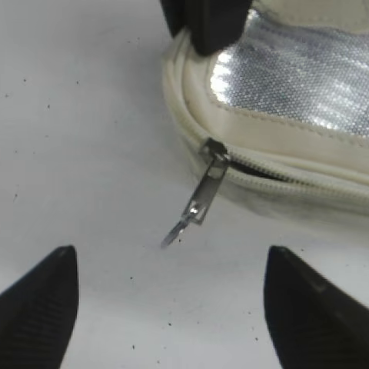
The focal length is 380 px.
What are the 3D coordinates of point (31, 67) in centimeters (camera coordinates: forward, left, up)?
(29.8, 12.4, 9.5)

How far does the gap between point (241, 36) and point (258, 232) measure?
6.01 inches

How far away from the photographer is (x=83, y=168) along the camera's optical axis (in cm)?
28.2

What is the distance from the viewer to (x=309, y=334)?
90 millimetres

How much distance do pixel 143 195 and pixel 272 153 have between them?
153 millimetres

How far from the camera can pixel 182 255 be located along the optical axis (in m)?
0.266

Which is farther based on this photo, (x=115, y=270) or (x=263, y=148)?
(x=115, y=270)

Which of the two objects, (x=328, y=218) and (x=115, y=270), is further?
(x=115, y=270)

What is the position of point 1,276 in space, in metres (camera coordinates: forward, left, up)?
(0.274, 0.135, -0.067)

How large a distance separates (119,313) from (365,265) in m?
0.166

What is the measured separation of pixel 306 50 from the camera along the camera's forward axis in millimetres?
142

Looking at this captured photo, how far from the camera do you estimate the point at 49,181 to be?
0.927ft

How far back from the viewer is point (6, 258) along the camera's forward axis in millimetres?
276

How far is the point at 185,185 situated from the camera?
274 mm

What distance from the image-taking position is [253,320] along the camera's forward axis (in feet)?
0.840

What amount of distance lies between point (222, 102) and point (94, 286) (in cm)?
18.1

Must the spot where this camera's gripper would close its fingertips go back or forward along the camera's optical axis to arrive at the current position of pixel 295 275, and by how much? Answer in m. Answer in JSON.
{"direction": "back", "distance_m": 0.022}

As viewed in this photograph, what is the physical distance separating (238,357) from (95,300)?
102 mm

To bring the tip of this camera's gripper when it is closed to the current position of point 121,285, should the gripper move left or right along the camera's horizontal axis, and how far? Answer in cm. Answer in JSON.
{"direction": "left", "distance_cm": 3.9}

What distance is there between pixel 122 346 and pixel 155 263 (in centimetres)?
5.9

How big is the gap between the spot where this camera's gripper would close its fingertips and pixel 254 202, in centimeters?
5.0

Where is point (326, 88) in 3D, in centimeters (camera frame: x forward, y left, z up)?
(14.0, -5.1, 3.5)

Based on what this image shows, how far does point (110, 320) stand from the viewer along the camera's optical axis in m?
0.263

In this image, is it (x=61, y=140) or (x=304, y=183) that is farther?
(x=61, y=140)

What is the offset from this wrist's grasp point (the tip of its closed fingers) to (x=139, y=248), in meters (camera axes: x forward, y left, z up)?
(0.148, 0.027, -0.018)
